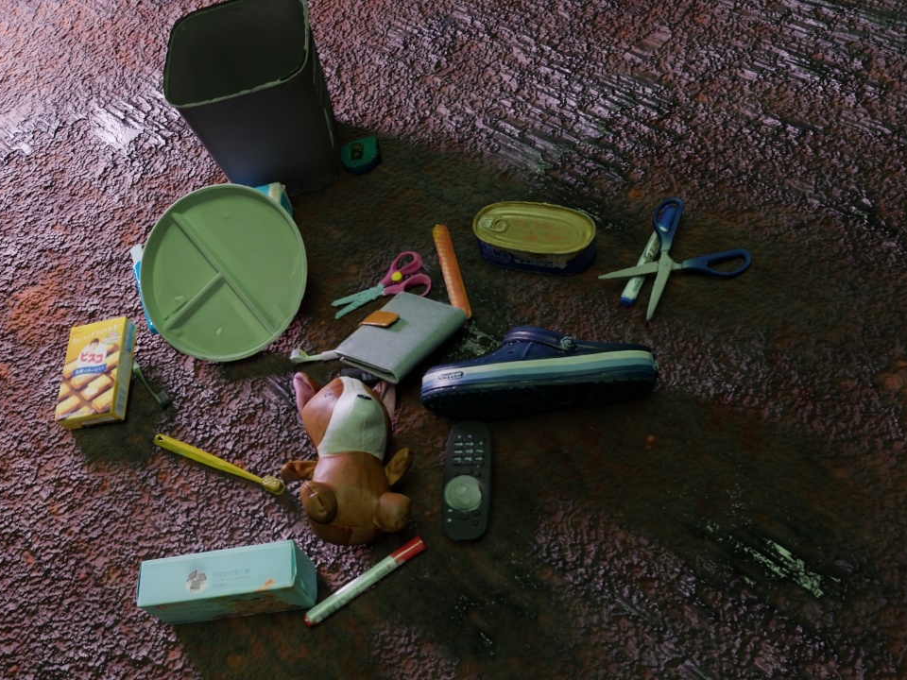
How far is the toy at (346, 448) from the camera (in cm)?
92.9
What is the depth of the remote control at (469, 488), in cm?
92.1
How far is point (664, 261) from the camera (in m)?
0.988
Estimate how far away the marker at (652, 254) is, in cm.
101.5
